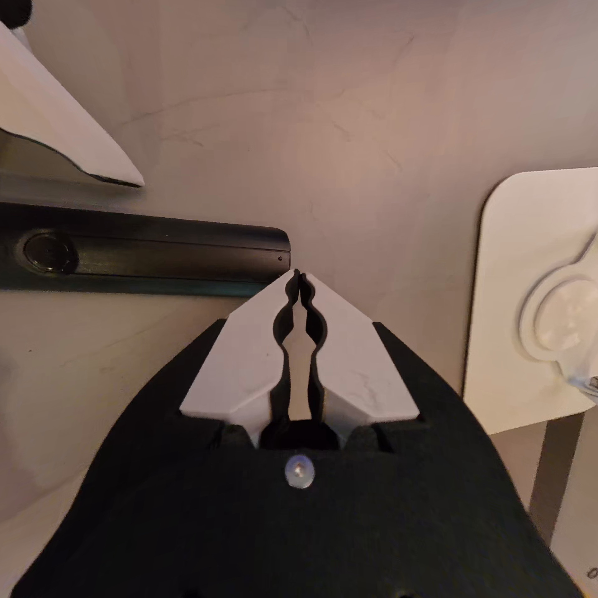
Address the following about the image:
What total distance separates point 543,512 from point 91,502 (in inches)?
18.04

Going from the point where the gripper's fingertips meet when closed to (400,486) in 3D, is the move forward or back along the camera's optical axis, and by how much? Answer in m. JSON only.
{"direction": "back", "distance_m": 0.105}

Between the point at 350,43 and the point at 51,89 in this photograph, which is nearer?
the point at 51,89

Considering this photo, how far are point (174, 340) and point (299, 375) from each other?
0.09 m

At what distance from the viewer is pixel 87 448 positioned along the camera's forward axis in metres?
0.17

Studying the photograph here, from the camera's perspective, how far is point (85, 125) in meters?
0.10

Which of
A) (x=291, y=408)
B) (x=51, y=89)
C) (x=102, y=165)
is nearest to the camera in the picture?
(x=51, y=89)

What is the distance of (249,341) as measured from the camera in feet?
0.28

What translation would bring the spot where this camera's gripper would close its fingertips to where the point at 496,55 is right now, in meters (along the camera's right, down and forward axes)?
(0.124, -0.138, 0.006)

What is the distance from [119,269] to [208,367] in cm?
9.5

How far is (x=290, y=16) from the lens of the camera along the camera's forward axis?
0.13 metres

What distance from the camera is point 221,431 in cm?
6.1

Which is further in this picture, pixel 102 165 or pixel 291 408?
pixel 291 408

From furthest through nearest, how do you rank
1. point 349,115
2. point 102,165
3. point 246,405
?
point 349,115, point 102,165, point 246,405

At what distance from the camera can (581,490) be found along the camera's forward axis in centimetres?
29.5

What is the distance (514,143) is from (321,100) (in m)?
0.14

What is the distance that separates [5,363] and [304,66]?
24.6 centimetres

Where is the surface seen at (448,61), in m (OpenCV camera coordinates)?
(0.092, -0.146, 0.154)

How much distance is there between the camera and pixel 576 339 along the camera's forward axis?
0.709ft

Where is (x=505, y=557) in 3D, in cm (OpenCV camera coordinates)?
(3.3, 4.1, 4.0)

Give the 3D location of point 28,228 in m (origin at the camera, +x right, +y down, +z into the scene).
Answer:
(-0.130, -0.034, 0.120)

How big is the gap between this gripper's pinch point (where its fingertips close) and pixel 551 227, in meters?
0.20

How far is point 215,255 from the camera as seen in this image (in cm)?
14.1

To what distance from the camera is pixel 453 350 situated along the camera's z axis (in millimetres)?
210

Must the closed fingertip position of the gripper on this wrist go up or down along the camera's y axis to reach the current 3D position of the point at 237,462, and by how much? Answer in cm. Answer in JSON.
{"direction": "down", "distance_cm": 4.8}

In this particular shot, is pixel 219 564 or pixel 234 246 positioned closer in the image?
pixel 219 564
